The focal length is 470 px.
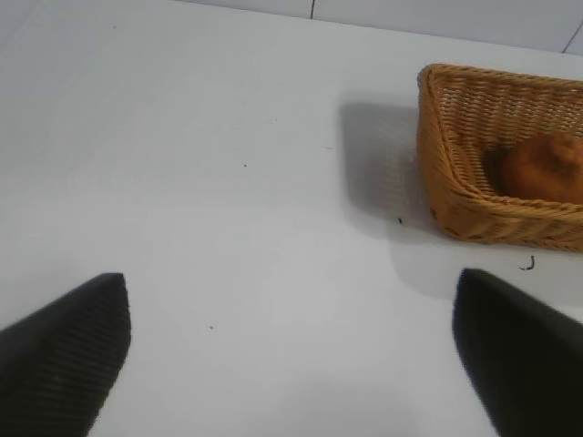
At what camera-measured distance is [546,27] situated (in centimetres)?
69.8

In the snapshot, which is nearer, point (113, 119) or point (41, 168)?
point (41, 168)

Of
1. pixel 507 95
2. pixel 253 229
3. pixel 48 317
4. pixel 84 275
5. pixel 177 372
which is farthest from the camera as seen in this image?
pixel 507 95

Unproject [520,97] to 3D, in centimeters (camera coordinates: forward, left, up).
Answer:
(51.1, -24.1, 11.7)

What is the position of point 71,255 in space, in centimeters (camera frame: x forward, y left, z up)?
(40.6, 19.4, -4.2)

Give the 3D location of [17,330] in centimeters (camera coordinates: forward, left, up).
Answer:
(8.8, 5.2, -2.3)

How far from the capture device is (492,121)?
53.4 cm

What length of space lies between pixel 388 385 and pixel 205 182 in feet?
0.84

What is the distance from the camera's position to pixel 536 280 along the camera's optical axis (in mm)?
452

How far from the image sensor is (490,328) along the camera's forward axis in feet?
0.35

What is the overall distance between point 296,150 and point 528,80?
0.835 feet

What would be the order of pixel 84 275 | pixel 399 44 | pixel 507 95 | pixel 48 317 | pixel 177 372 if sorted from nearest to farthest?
pixel 48 317
pixel 177 372
pixel 84 275
pixel 507 95
pixel 399 44

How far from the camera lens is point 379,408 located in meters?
0.36

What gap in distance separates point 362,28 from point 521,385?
67.3 cm

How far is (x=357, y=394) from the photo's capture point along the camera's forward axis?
365 millimetres

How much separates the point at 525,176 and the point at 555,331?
0.46 metres

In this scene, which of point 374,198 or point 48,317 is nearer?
point 48,317

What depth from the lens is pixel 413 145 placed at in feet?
1.81

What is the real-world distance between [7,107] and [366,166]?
0.39 metres

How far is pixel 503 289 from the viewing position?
0.10 m

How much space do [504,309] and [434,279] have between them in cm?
35.2

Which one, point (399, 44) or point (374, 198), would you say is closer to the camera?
point (374, 198)

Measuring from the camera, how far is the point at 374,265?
440 millimetres
